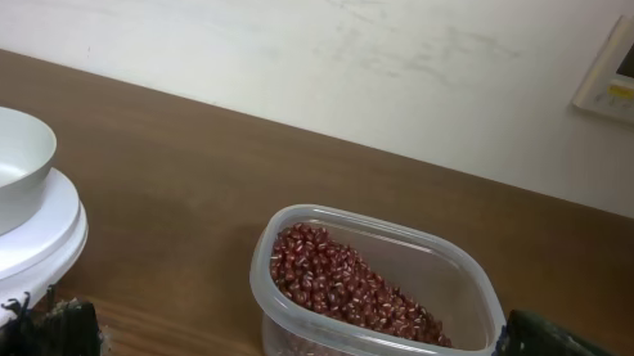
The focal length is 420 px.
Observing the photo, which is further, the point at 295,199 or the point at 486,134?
the point at 486,134

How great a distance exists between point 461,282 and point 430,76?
356 millimetres

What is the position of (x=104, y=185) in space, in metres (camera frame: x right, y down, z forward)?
(-0.203, 0.007, 0.393)

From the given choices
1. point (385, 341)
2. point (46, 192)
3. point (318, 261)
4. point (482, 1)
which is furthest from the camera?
point (482, 1)

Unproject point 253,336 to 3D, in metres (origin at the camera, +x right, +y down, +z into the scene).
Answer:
(-0.045, 0.112, 0.295)

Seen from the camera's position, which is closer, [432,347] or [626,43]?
[432,347]

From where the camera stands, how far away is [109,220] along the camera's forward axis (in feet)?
1.17

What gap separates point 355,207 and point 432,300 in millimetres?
171

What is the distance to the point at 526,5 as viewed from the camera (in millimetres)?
535

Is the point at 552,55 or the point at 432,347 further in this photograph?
the point at 552,55

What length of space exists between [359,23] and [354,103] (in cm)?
11.1

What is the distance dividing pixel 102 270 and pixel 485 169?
0.54m

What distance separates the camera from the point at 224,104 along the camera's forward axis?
0.62m

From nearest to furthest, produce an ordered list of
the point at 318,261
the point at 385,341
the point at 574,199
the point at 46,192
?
the point at 385,341 < the point at 318,261 < the point at 46,192 < the point at 574,199

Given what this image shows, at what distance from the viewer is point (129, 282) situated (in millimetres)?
305

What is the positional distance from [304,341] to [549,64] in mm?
518

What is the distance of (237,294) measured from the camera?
12.72 inches

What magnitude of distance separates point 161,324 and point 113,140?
0.867 ft

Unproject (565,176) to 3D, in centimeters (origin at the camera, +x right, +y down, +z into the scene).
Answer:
(37.8, -0.2, 64.2)

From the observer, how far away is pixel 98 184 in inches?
15.45

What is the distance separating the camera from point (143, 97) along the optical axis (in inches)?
23.01

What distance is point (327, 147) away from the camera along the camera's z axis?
0.60 meters

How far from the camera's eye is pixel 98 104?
531 millimetres
